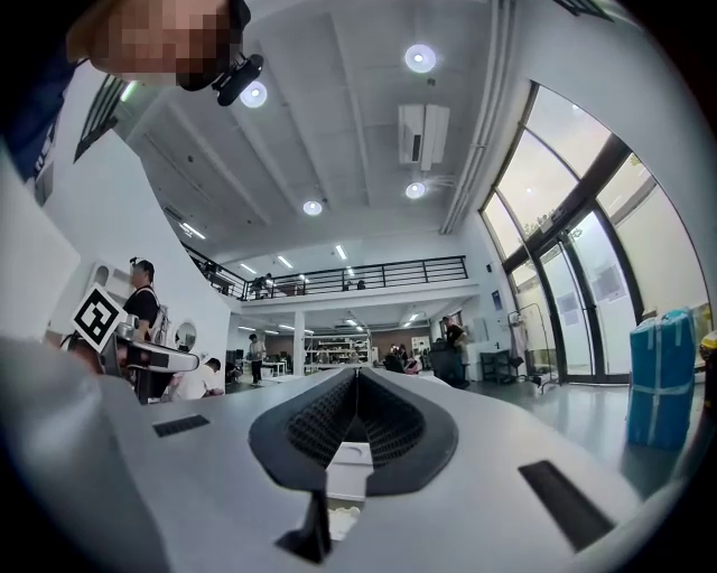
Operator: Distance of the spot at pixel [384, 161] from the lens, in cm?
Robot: approx. 418 centimeters
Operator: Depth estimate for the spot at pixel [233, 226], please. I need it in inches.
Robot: approx. 243 inches
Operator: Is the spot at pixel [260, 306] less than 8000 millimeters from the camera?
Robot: yes
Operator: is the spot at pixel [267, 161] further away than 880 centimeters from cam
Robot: no
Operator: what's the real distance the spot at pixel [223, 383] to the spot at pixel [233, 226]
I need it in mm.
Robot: approx. 6307 millimeters
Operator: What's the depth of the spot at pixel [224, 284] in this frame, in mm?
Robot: approx. 4929 millimeters
